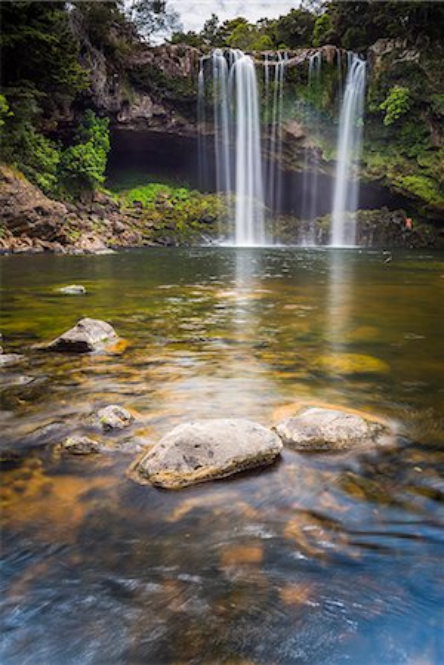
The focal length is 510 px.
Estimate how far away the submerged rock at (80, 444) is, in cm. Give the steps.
Edges: (60, 445), (100, 445)
Physical span ≈ 23.7 cm
Span in pixels = 100 - 60 = 40 px
Distance = focal length * physical span / span in pixels = 510 * 23.7 / 40 = 302.2 cm
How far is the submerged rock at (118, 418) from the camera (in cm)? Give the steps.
Edges: (96, 416), (134, 416)
Physical span ≈ 25.0 cm
Span in pixels = 134 - 96 = 38 px
Distance = focal length * physical span / span in pixels = 510 * 25.0 / 38 = 335.5 cm
